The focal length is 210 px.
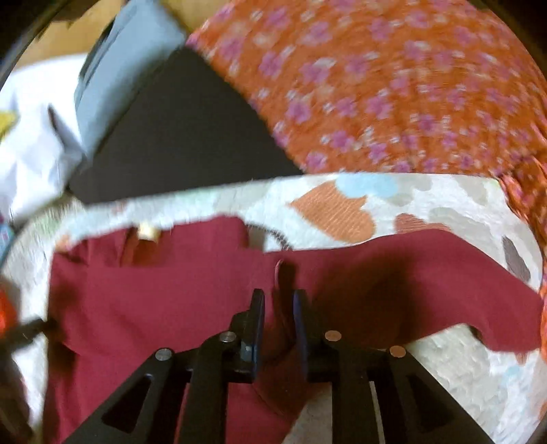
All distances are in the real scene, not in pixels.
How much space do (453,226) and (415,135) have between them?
144mm

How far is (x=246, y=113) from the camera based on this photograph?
0.849 ft

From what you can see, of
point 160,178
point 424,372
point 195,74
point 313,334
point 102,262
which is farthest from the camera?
point 160,178

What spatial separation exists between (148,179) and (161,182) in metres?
0.038

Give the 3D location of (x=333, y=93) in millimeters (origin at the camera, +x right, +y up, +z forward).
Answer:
(76, 192, 218)

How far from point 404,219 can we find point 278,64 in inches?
10.15

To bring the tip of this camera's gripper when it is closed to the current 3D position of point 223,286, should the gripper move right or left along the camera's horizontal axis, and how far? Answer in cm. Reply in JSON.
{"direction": "left", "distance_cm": 5.0}

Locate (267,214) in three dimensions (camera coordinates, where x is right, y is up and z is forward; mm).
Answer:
(-10, 34, 276)

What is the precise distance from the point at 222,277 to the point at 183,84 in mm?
281

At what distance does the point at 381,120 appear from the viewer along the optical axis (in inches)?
9.14

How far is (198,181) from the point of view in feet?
1.161

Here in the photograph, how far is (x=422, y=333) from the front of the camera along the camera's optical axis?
5.71 inches

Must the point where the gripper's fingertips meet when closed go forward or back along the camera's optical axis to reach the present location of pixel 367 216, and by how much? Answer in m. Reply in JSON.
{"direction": "forward", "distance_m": 0.121}

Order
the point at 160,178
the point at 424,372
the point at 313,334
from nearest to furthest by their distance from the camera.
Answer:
the point at 424,372 → the point at 313,334 → the point at 160,178

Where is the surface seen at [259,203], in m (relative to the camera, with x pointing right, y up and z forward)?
(-0.021, 0.051, 0.292)

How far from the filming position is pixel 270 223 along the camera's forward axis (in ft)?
0.869

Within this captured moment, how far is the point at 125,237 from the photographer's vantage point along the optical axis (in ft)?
0.867

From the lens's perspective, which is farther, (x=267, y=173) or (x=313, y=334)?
(x=267, y=173)

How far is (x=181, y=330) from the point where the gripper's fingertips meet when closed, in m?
0.112

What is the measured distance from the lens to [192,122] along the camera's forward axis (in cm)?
27.5

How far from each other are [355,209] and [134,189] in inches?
17.47

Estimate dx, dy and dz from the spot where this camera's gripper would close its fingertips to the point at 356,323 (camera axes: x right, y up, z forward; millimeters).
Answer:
(67, -33, 27)

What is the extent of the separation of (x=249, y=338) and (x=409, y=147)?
1.089 ft

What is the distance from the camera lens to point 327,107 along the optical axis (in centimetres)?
23.7

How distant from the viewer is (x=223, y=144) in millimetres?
301

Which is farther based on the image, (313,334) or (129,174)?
(129,174)

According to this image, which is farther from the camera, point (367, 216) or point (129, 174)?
point (129, 174)
